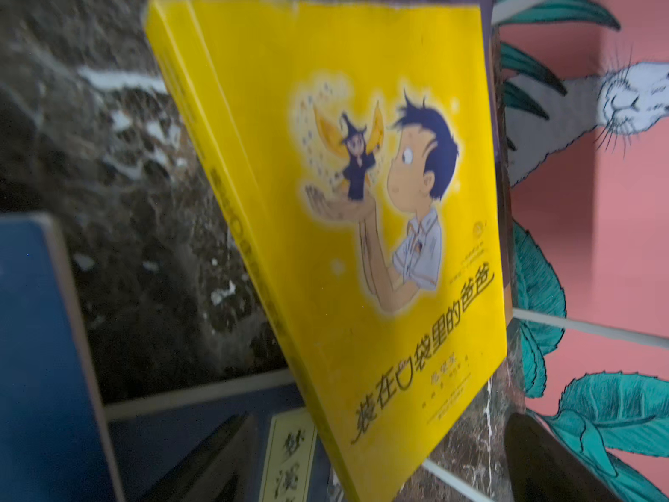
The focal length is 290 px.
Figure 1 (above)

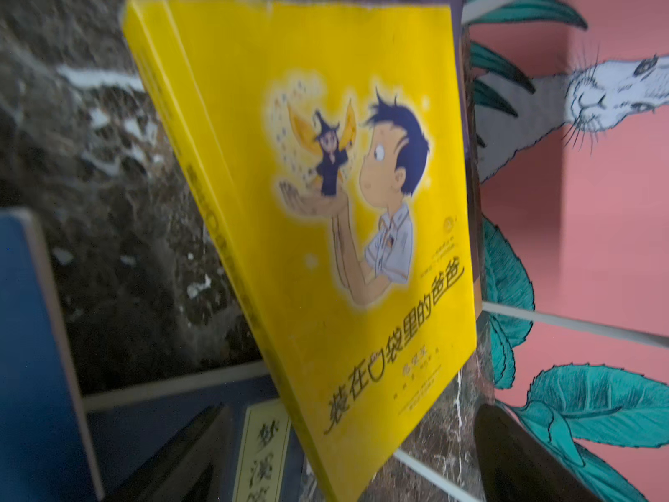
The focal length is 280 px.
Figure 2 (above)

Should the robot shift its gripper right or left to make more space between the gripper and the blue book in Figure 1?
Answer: right
